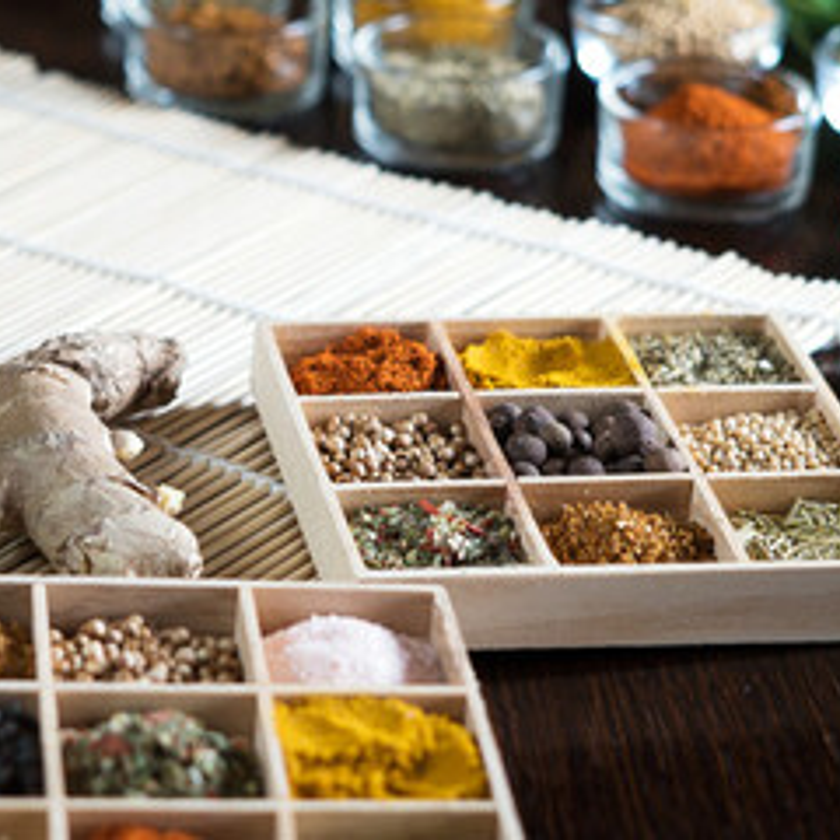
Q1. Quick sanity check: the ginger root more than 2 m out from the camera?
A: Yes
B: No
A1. B

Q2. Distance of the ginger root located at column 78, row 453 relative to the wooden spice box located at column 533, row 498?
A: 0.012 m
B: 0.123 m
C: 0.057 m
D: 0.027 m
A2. B

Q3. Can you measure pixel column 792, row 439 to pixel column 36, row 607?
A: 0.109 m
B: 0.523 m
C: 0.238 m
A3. C

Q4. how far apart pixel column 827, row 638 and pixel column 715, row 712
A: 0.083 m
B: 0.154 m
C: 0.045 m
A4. C

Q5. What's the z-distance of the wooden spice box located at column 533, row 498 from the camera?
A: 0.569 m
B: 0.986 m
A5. B

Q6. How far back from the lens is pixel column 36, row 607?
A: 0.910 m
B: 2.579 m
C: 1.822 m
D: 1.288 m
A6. A

